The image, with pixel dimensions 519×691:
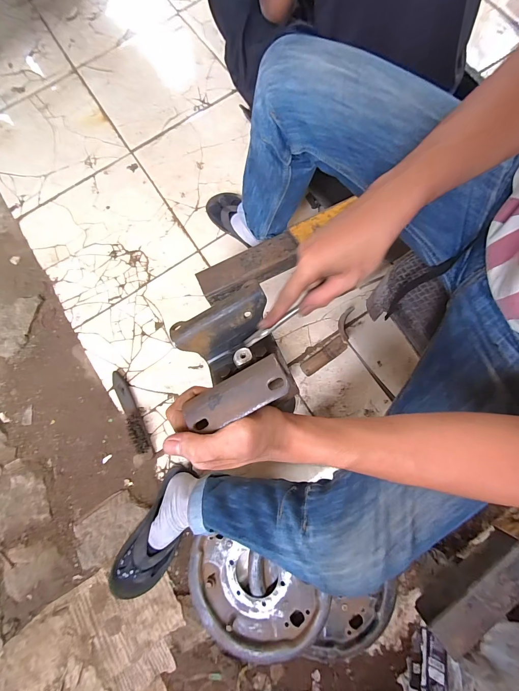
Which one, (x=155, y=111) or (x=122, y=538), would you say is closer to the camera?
(x=122, y=538)

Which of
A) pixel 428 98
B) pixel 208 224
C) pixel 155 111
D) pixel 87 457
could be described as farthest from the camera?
pixel 155 111

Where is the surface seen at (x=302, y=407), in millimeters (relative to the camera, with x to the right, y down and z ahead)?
(105, 152, 746)

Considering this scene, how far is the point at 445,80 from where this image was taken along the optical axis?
677 millimetres

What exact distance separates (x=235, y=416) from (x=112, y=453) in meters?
0.67

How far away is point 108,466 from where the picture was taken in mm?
745

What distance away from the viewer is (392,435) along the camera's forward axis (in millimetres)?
252

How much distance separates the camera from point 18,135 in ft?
3.13

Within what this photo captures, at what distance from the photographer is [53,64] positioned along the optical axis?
1.02 m

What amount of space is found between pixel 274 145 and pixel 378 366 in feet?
1.76

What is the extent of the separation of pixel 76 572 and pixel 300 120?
0.97 metres

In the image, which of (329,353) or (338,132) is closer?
(338,132)

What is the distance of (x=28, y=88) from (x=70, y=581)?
57.24 inches

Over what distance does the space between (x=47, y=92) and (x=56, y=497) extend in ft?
4.06

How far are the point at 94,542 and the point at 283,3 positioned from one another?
128.3cm

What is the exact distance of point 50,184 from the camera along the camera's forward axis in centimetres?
92.0

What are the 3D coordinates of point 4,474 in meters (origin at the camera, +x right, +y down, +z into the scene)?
(-0.618, 0.314, 0.739)

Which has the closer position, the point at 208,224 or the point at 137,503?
the point at 137,503

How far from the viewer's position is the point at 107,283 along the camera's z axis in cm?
84.8

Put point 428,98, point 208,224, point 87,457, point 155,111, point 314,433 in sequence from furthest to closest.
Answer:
1. point 155,111
2. point 208,224
3. point 87,457
4. point 428,98
5. point 314,433

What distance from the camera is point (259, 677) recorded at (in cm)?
63.4

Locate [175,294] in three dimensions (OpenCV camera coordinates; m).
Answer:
(-0.230, -0.138, 0.830)

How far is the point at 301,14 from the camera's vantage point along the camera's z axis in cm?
75.6
